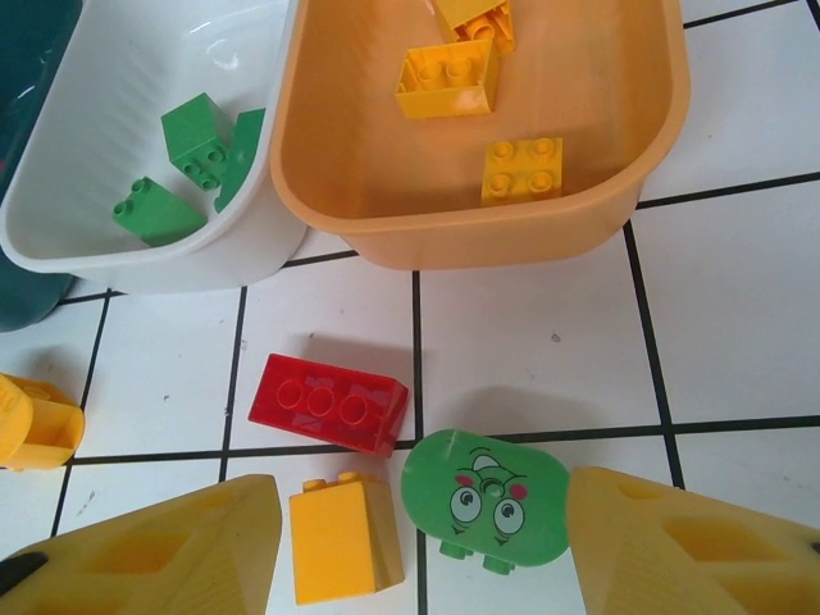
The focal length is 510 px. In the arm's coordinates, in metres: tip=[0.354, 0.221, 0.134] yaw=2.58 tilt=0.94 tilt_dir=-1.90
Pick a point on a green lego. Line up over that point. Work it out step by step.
Green lego: pixel (484, 500)
Going straight down, the gripper lands at: (501, 520)
Error right in the image: about -0.005 m
Error up in the image: about 0.006 m
Image right, in the arm's axes = (cos(yaw), sin(yaw)) = (cos(2.58), sin(2.58)) = (-0.846, 0.533)
Image up, in the arm's axes = (-sin(yaw), cos(yaw)) = (-0.533, -0.846)
Move = error right * image right + error up * image up = -0.005 * (-0.846, 0.533) + 0.006 * (-0.533, -0.846) = (0.001, -0.008) m
Goal = tip + move = (0.354, 0.221) + (0.001, -0.008) = (0.355, 0.213) m
Distance to move = sqrt(0.001^2 + (-0.008)^2) = 0.008 m
Lined up before the move (within 0.02 m)? 0.008 < 0.02, so yes
